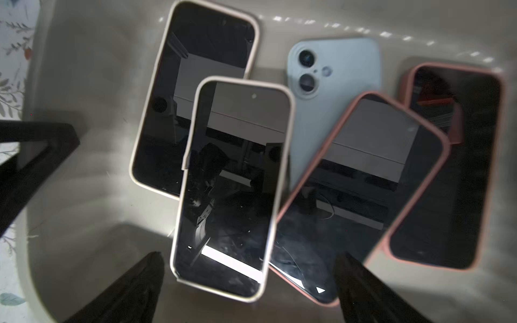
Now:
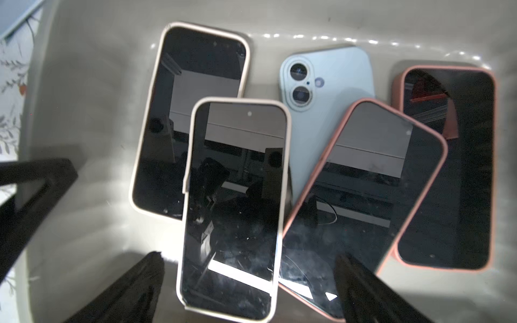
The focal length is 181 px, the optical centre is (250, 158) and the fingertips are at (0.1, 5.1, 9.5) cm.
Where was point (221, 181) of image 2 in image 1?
[220, 168]
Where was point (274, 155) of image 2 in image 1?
[275, 150]
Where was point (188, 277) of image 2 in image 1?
[182, 251]
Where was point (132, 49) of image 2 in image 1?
[140, 20]
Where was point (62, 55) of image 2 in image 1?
[70, 19]
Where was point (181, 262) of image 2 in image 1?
[176, 237]
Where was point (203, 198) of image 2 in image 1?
[202, 181]
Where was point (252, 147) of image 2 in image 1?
[254, 139]
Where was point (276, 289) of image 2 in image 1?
[266, 270]
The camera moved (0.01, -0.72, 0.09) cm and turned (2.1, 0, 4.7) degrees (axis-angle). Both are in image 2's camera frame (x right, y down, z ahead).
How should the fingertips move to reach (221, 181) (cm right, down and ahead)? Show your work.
Match in image 1: (220, 168)
Lens distortion: small, but non-square pixels can throw off triangulation
Depth ≈ 13.8 cm
Right of the camera ≈ -2.2 cm
Down from the camera ≈ 1.6 cm
Offset = (right, down, depth) - fingertips = (-2.2, 1.6, 13.8) - (0.1, 5.1, 9.5) = (-2.3, -3.5, 4.3) cm
Between the fingers? no
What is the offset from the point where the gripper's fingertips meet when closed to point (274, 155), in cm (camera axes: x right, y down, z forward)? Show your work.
Match in image 1: (275, 150)
Lens distortion: small
Without the rotation = (275, 150) rotated by (-2.1, 0, -4.7) degrees = (275, 155)
Shift in x = 275 - 274 = 1 px, too small to triangulate
Depth ≈ 13.4 cm
Right of the camera = (x - centre x) · depth / focal length = (274 - 250) · 13.4 / 181 = 1.8 cm
Down from the camera = (y - centre y) · depth / focal length = (155 - 158) · 13.4 / 181 = -0.2 cm
Offset = (right, down, depth) - fingertips = (1.8, -0.2, 13.4) - (0.1, 5.1, 9.5) = (1.7, -5.3, 3.9) cm
Between the fingers? no
